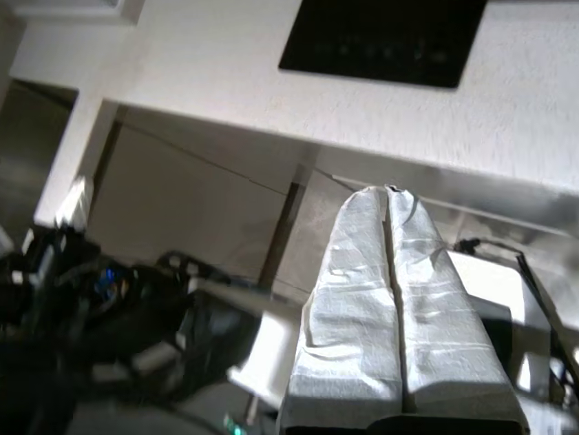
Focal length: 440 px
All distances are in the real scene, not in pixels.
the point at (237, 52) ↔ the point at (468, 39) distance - 0.436 meters
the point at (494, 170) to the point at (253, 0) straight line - 0.571 meters
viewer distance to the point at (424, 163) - 0.557 meters
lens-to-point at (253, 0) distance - 0.836 meters
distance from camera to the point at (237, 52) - 0.832 meters
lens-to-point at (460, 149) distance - 0.529 meters
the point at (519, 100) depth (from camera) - 0.496 meters
